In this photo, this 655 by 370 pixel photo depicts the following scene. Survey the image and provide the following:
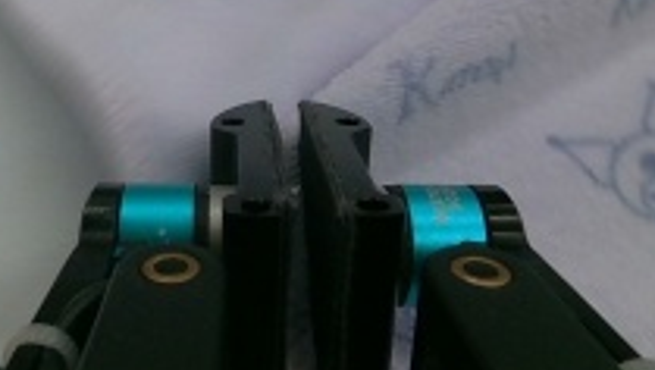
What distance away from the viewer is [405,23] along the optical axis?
13.2 cm

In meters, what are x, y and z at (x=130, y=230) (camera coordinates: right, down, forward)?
(-0.023, 0.005, 0.078)

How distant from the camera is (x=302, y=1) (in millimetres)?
134

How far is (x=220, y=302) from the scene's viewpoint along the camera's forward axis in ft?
0.211

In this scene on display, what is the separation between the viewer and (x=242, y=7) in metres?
0.129

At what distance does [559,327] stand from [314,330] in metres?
0.031

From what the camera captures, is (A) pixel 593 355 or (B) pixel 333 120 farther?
(B) pixel 333 120

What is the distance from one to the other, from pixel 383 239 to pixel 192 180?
3.6 cm

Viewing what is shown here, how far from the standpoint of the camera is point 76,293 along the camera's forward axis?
71 mm

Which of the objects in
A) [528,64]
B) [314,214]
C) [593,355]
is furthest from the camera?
[528,64]

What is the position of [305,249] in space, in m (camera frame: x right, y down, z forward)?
(-0.003, 0.008, 0.091)

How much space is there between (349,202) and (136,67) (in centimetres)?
5.1

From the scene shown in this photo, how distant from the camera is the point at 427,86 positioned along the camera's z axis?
11.9 cm

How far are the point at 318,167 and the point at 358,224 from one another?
13 mm

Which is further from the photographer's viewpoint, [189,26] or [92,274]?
[189,26]

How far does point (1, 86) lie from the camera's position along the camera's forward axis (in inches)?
4.83

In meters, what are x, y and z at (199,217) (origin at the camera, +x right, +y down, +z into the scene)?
(-0.015, 0.004, 0.079)

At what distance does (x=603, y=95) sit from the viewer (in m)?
0.137

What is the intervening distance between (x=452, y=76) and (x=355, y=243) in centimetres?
5.6

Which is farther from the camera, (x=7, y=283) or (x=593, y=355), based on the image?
(x=7, y=283)

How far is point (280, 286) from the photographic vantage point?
79 mm

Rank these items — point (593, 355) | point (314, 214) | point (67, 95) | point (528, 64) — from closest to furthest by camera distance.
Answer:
point (593, 355)
point (314, 214)
point (67, 95)
point (528, 64)

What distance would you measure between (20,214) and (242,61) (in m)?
0.047
